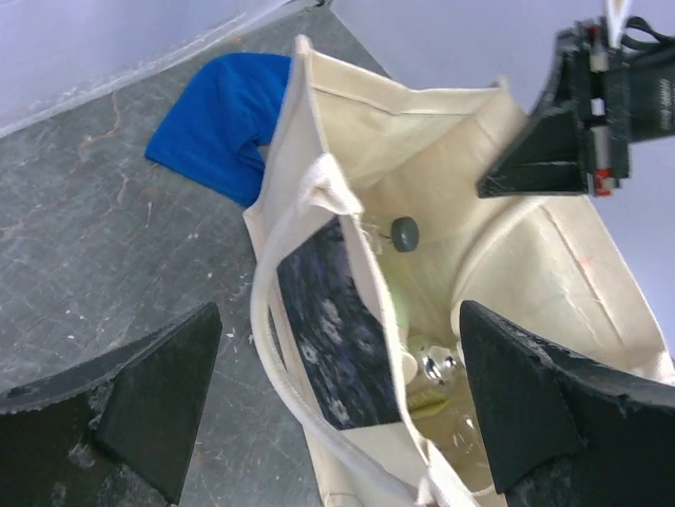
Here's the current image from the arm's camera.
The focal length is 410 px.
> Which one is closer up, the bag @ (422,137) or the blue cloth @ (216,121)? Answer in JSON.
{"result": "bag"}
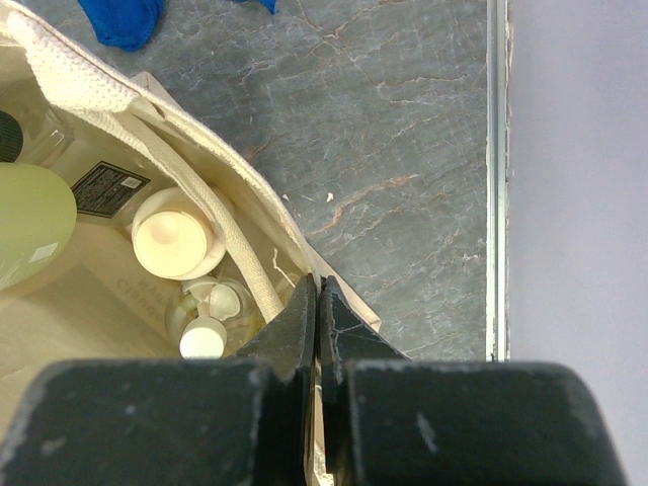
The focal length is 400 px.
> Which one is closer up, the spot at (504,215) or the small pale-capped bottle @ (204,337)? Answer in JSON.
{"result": "small pale-capped bottle @ (204,337)"}
